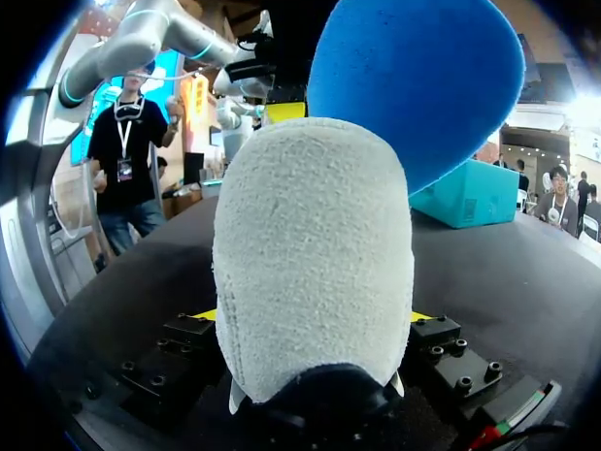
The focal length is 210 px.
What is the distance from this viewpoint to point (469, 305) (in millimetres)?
132

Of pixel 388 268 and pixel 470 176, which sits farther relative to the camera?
pixel 470 176

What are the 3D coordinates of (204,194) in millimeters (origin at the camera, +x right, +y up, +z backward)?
(-660, 215, -1282)

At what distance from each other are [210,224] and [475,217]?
0.570m

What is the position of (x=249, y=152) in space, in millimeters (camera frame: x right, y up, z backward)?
(-15, 21, -54)

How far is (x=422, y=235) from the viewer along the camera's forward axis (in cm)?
29.9

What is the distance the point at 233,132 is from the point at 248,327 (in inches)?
76.74

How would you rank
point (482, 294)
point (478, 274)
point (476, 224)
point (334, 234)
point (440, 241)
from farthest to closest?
1. point (476, 224)
2. point (440, 241)
3. point (478, 274)
4. point (482, 294)
5. point (334, 234)

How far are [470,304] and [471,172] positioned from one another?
0.281 meters

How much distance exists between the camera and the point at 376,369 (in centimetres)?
4.4

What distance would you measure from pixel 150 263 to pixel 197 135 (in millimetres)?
4865

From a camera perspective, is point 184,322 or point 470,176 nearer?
point 184,322

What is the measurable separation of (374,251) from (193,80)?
5.579 m

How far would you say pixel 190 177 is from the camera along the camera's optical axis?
173.6cm

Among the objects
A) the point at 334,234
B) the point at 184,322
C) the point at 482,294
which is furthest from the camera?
the point at 482,294

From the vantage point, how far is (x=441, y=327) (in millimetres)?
61

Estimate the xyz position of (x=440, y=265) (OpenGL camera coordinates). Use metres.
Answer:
(0.172, -0.048, -0.206)

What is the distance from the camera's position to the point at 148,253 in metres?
0.277

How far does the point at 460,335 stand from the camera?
4.10 inches

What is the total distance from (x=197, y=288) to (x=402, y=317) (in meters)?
0.206

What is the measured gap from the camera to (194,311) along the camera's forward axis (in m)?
0.157

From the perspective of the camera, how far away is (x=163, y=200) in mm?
1551

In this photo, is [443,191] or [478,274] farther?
[443,191]
